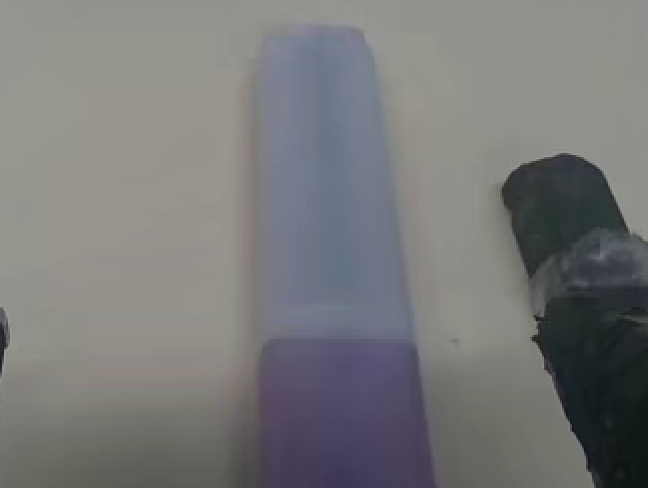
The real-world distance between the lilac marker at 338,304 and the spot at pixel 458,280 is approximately 3.2 cm.
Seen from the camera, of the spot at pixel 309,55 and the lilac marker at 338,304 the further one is the spot at pixel 309,55.
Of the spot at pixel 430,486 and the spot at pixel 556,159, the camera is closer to the spot at pixel 430,486.
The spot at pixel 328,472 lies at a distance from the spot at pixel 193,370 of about 3.3 cm.
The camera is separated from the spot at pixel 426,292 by 16.2 cm.
